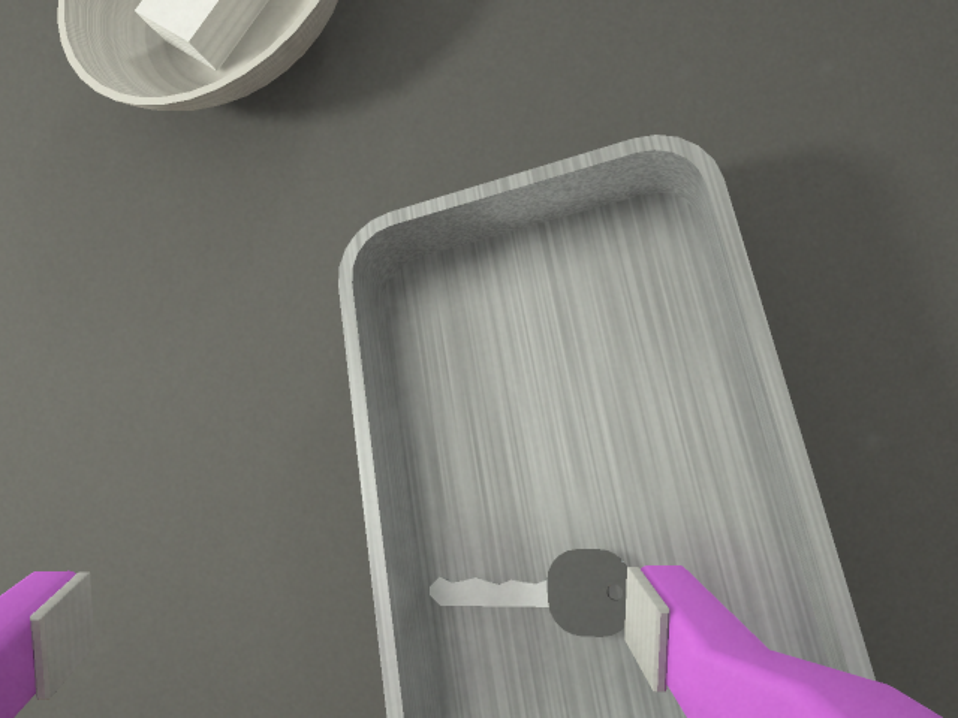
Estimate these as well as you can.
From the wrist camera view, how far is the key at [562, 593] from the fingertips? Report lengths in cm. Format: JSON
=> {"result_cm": 7.9}
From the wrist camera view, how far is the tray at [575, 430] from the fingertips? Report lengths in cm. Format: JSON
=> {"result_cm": 9.4}
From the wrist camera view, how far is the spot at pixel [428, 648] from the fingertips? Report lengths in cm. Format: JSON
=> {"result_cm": 8.2}
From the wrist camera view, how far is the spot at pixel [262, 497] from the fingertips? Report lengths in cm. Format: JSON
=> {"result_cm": 11.2}
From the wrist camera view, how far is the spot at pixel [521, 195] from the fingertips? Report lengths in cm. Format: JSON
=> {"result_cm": 12.3}
